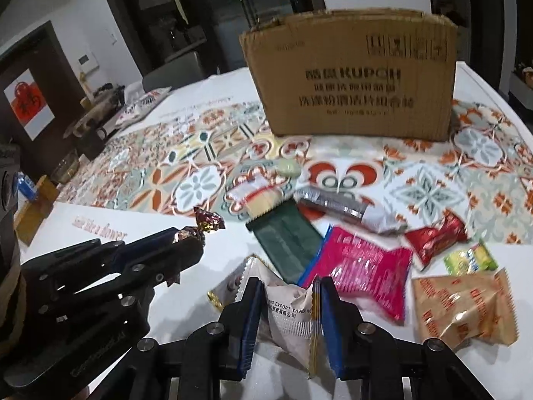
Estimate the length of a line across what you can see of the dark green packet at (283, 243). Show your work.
Physical size ~ 4.6 cm
Edges: (267, 255), (312, 224)
Size in the image = sqrt((312 - 267)**2 + (255 - 224)**2) = 55 px
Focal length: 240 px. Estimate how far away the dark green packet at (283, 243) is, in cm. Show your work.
Distance = focal length * physical size / size in the image = 240 * 4.6 / 55 = 20.1 cm
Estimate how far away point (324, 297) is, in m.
0.098
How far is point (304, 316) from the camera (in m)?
0.101
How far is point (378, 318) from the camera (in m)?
0.151
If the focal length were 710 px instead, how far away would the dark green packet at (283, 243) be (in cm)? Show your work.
Distance = focal length * physical size / size in the image = 710 * 4.6 / 55 = 59.4 cm
